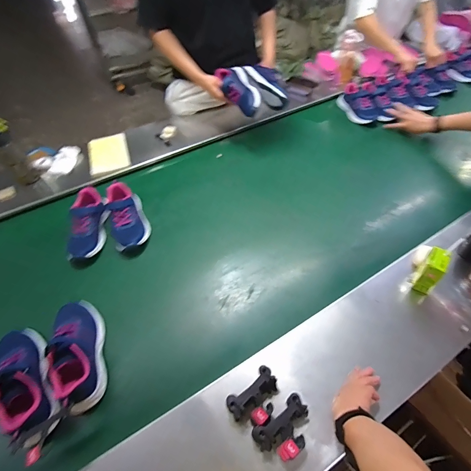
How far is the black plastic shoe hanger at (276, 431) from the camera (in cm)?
55.0
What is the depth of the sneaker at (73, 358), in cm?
64.5
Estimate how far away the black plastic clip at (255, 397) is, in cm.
58.3
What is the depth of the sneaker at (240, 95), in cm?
104.7
